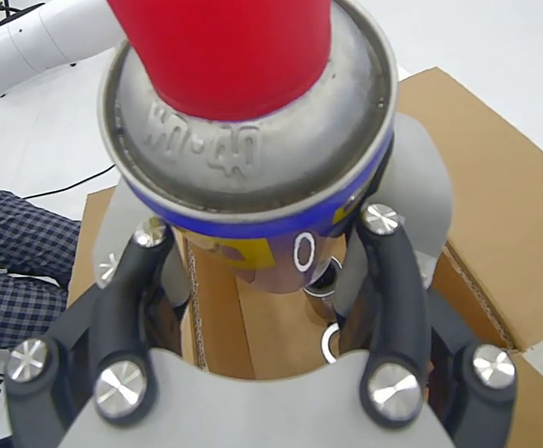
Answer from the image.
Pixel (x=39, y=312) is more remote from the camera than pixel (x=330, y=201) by 0.740 metres.
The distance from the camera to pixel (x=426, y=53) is 1.755 metres.
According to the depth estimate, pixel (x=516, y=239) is 0.289 metres from the camera.
